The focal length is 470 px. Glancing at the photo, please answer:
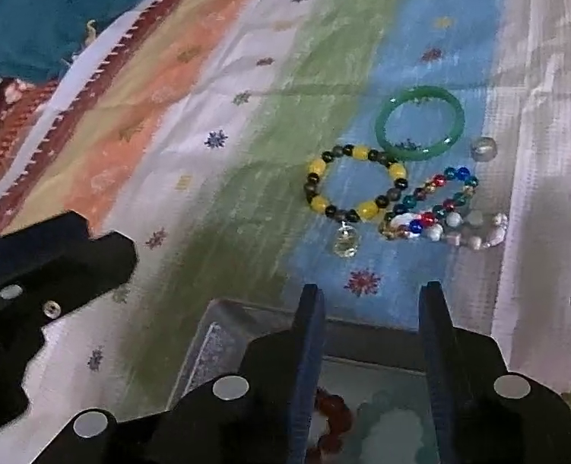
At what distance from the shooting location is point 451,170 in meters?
0.32

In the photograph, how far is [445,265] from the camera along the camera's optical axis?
0.939 feet

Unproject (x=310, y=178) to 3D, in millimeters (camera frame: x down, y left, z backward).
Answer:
(-43, -20, -374)

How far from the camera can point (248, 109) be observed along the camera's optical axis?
1.498 ft

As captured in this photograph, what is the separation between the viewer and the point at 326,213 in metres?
0.35

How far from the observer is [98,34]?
71.7cm

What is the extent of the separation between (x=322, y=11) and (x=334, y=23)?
36 millimetres

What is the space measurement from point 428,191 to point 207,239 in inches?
6.94

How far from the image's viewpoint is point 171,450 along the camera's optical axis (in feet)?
0.23

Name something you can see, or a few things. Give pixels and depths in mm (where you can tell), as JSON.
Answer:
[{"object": "multicolour bead bracelet", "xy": [431, 204]}, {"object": "small ring", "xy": [485, 146]}, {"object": "dark red bead bracelet", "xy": [331, 411]}, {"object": "silver tin box", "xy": [227, 339], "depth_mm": 271}, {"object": "green bangle", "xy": [419, 127]}, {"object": "pale bead string", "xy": [474, 228]}]

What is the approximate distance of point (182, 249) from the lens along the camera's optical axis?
0.38 metres

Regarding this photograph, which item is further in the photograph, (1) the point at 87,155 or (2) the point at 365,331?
(1) the point at 87,155

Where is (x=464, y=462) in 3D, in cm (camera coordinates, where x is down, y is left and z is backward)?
(4.0, -2.8, -6.8)

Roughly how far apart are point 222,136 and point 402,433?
31.7 centimetres

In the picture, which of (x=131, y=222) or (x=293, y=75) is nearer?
(x=131, y=222)

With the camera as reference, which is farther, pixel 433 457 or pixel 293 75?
pixel 293 75

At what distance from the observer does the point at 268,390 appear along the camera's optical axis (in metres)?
0.09

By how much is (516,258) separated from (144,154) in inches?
14.82
